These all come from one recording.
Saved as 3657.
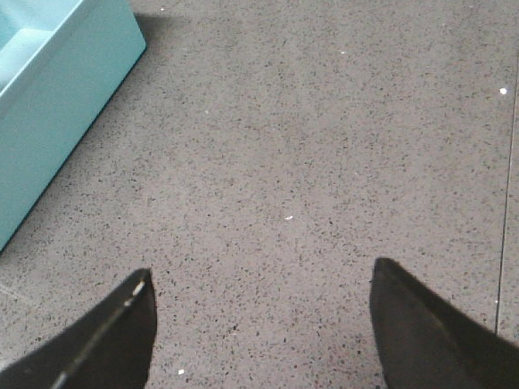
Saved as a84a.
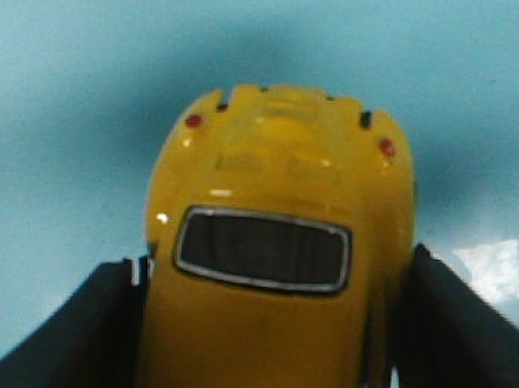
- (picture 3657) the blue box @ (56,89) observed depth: 409 millimeters.
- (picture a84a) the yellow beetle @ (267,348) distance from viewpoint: 101 millimeters.
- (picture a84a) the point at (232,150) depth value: 109 millimeters.
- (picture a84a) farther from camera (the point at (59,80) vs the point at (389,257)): The point at (59,80).
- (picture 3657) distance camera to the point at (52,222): 413 millimeters.
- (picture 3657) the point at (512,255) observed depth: 303 millimeters.
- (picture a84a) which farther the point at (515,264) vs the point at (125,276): The point at (515,264).
